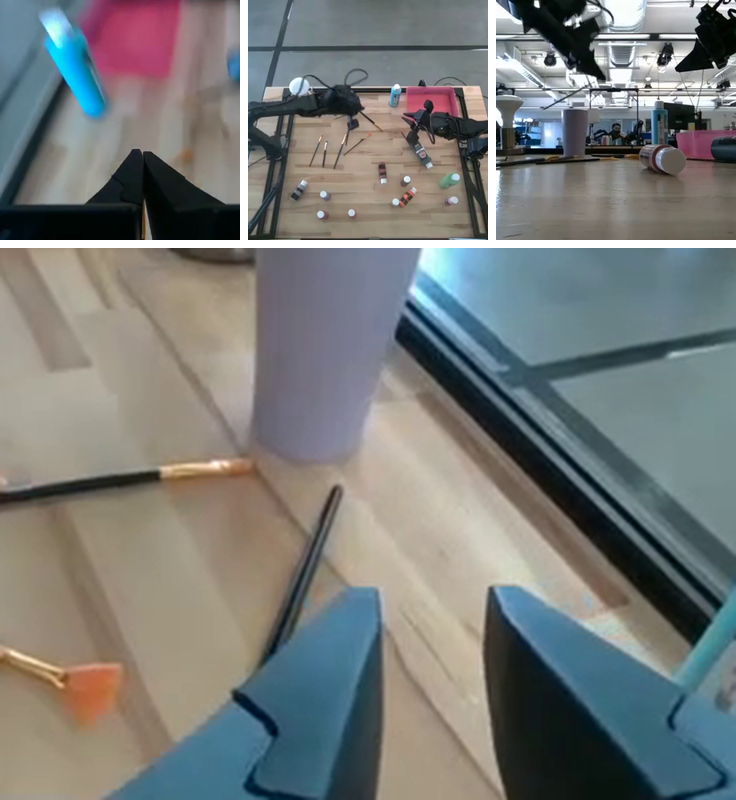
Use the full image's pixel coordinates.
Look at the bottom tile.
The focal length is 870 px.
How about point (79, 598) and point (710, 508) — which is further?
point (710, 508)

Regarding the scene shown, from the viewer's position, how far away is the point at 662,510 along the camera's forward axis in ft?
6.109

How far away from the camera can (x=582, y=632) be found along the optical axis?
9.0 cm

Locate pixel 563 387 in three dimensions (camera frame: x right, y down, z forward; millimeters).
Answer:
(490, -343, 2156)

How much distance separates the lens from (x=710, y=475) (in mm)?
1987

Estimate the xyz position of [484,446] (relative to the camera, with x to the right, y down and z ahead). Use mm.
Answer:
(64, -43, 477)

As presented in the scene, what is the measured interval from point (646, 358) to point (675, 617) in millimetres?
2083

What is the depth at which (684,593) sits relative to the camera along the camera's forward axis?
40.0 cm

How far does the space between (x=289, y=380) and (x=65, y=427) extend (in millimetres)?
116

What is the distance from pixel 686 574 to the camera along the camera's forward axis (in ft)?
1.338

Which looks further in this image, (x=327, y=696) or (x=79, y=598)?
(x=79, y=598)

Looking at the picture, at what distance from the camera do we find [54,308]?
1.643 feet

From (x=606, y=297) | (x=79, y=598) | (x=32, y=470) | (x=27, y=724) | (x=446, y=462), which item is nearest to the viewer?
(x=27, y=724)

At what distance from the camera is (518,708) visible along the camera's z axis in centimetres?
9.1

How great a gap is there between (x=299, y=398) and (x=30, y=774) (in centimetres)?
20.4

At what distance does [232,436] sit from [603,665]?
1.243 ft

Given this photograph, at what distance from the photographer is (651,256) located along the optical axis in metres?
2.823
